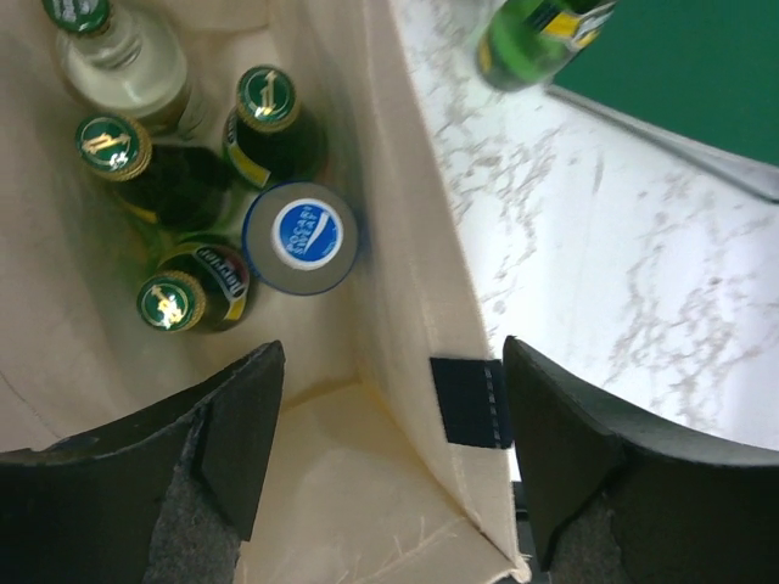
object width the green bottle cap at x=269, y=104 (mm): 26
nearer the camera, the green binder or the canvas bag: canvas bag
